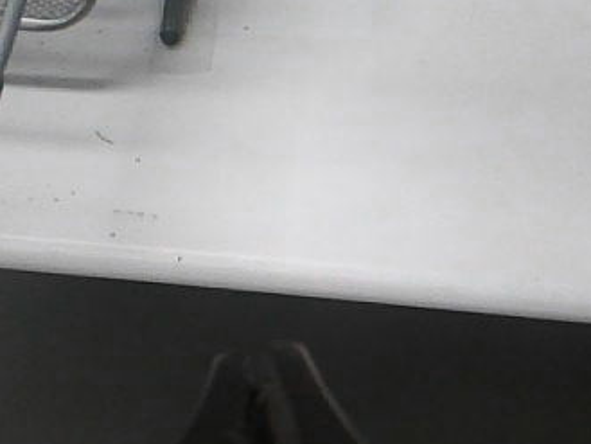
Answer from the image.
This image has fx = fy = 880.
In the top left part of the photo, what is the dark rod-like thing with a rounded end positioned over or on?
The white surface
Quick one: depth of the spot at (6, 38) (inches)?
Approximately 11.5 in.
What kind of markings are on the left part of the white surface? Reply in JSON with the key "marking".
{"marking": "small dark specks"}
What's the straight distance from the spot at (6, 38) over to the spot at pixel (503, 153) (inches)?
Approximately 8.5 in.
how far apart the spot at pixel (250, 2) and the spot at pixel (38, 241)
(in inches)
Approximately 6.1 in.
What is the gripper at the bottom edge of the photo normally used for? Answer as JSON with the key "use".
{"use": "grasping and holding objects"}
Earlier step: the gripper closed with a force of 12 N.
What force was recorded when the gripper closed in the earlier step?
The gripper closed with a force of 12 N.
